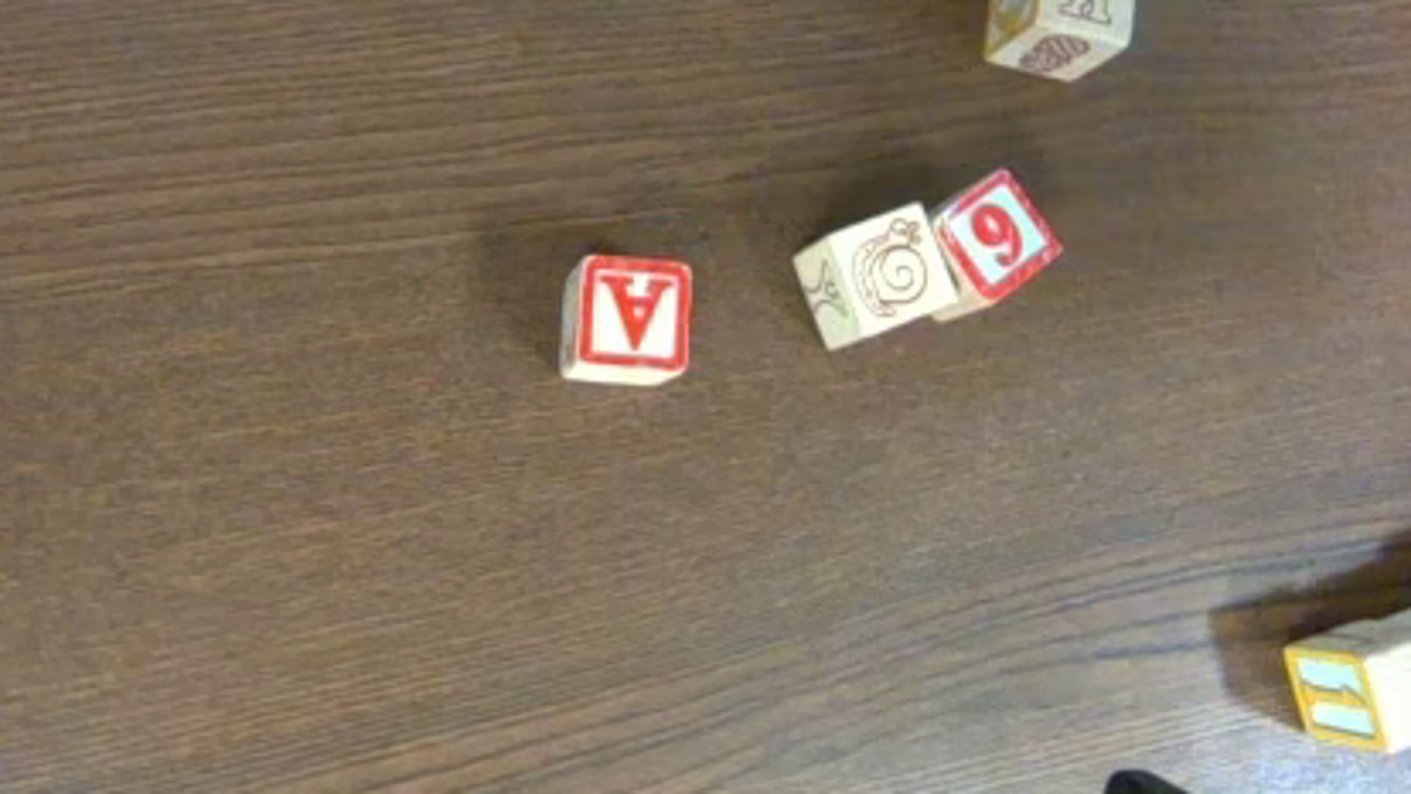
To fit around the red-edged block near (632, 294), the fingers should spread 0.033 m.
